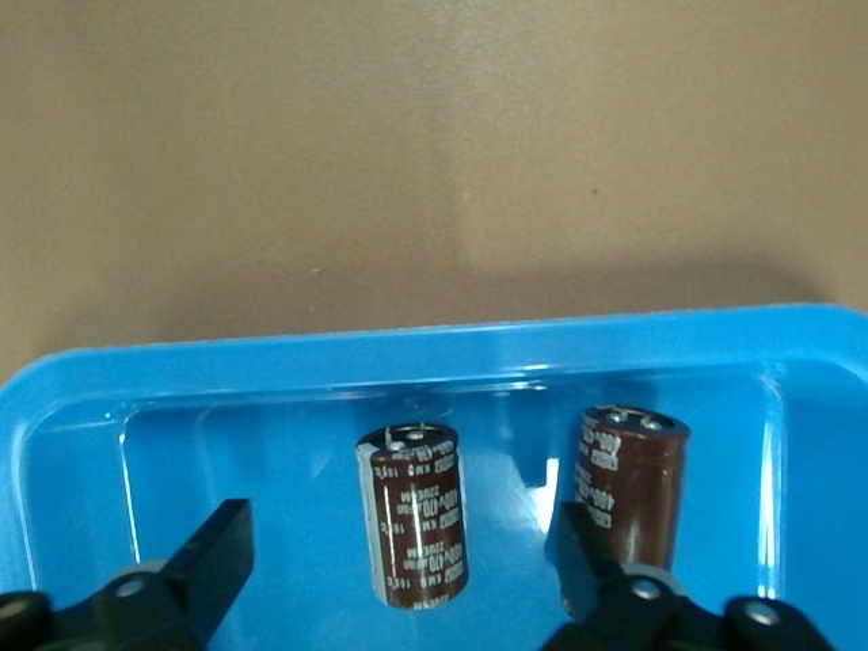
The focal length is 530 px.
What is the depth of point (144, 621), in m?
0.09
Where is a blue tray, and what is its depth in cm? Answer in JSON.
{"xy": [128, 441], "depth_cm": 17.3}
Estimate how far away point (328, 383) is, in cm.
14.0
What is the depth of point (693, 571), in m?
0.17
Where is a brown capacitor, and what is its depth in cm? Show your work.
Pixel: (631, 448)
Edge pixels: (575, 478), (680, 492)
Span in the image = sqrt((680 - 575)**2 + (492 - 478)**2) = 106 px
True span ~ 2.8 cm
Distance = focal length * true span / span in the image = 530 * 2.8 / 106 = 14.0 cm
